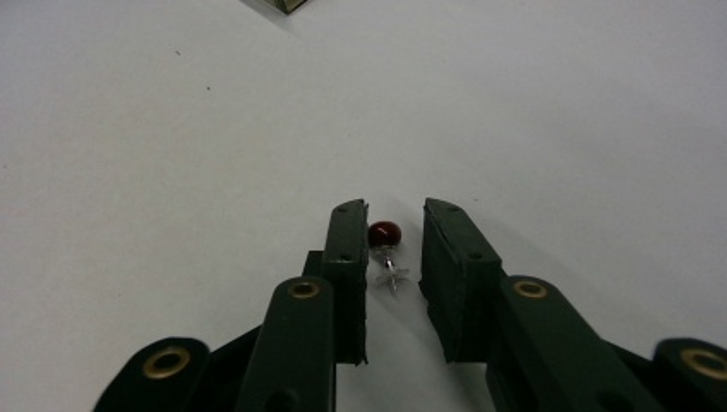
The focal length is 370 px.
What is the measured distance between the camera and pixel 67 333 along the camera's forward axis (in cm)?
11.7

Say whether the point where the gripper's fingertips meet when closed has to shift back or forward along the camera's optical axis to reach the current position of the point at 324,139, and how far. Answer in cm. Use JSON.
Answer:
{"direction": "forward", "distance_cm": 2.8}

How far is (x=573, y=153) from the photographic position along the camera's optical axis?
0.12 meters

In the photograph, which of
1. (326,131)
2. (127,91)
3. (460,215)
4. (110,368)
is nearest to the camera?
(460,215)

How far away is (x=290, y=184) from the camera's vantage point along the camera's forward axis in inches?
5.23

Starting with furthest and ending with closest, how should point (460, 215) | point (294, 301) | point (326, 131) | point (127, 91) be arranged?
point (127, 91) → point (326, 131) → point (460, 215) → point (294, 301)

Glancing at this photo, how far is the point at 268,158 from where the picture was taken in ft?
0.46

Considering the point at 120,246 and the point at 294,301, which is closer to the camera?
the point at 294,301

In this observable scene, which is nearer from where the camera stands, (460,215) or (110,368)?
(460,215)

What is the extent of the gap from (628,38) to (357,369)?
0.16 metres

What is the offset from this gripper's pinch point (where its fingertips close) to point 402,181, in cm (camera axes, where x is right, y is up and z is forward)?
(0.5, 1.5, 1.5)

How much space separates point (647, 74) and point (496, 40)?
0.06 m

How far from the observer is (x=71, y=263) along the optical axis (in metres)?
0.13

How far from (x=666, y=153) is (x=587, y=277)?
0.174ft

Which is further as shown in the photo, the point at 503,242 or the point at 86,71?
the point at 86,71

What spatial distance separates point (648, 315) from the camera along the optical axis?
98mm

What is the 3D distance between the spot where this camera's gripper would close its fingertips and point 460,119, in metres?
0.05

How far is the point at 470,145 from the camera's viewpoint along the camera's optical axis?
131 mm

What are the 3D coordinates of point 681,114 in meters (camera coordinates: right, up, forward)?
(0.108, 0.031, 0.126)

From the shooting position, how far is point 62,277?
0.417 feet

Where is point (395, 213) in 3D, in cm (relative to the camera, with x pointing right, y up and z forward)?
(1.1, -0.3, 12.2)

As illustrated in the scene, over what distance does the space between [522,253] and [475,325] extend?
0.153 ft

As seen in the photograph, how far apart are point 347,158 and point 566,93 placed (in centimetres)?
8.4

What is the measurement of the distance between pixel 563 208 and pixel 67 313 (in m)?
0.16

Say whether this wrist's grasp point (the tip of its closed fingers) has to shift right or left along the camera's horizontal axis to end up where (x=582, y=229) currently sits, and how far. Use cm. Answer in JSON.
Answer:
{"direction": "right", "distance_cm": 5.7}

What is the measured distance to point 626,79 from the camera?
0.445 feet

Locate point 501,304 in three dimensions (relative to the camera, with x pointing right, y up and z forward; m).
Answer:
(0.025, -0.018, 0.066)
